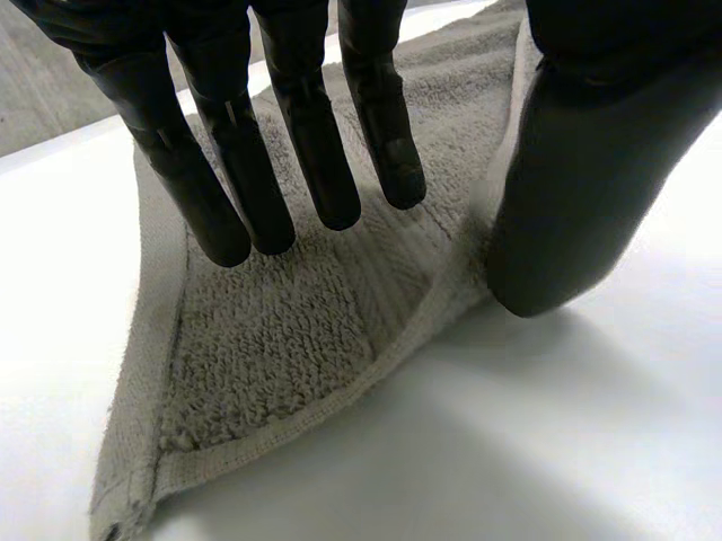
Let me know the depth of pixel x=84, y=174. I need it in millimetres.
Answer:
Roughly 368 millimetres
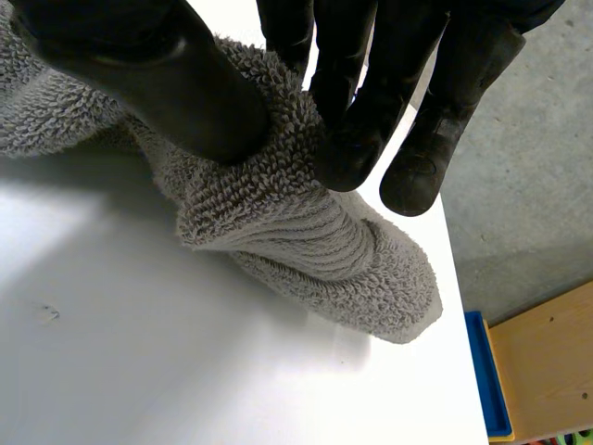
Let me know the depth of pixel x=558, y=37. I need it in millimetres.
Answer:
Roughly 582 millimetres
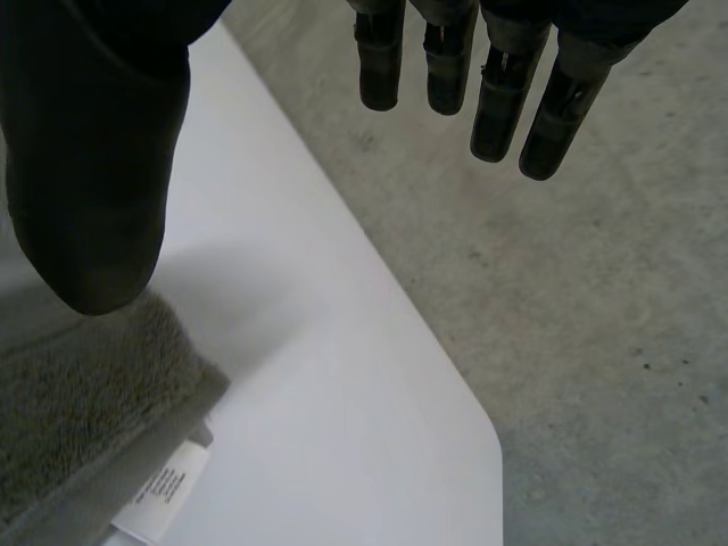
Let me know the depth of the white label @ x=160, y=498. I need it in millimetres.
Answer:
Roughly 202 millimetres
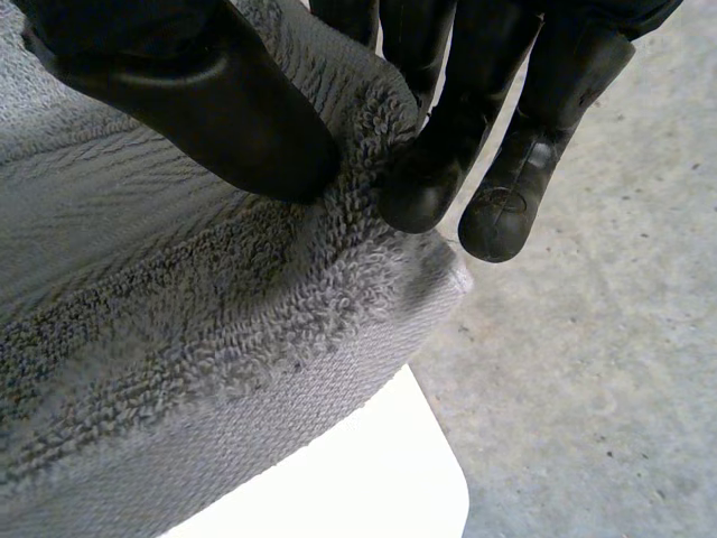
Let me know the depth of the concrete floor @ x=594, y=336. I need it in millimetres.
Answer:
Roughly 581 millimetres
